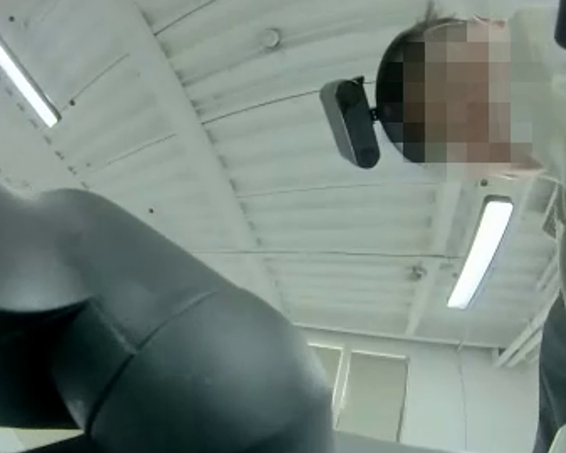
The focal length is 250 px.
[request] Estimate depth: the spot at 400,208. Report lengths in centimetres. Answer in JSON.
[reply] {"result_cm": 192.4}
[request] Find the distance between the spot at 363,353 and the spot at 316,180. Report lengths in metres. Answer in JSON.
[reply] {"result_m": 2.257}
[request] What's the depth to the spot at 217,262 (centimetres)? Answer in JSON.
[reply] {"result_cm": 290.7}
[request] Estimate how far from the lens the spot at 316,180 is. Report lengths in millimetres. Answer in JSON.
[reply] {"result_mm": 1941}
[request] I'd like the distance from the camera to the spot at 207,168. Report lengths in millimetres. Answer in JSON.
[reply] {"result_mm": 1902}
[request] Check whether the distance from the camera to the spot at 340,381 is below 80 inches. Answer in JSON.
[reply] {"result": false}
